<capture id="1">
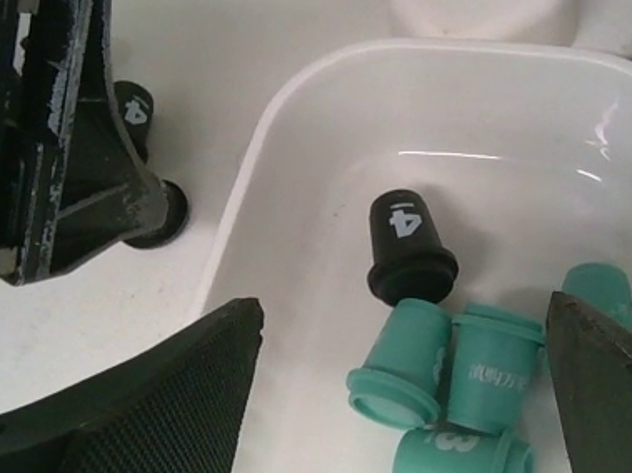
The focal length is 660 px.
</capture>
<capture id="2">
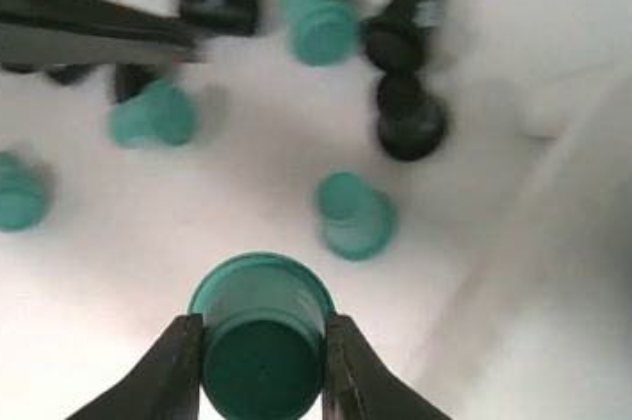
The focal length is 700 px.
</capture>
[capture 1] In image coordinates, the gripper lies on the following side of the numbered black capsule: left.
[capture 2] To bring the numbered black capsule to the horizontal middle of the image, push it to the right.
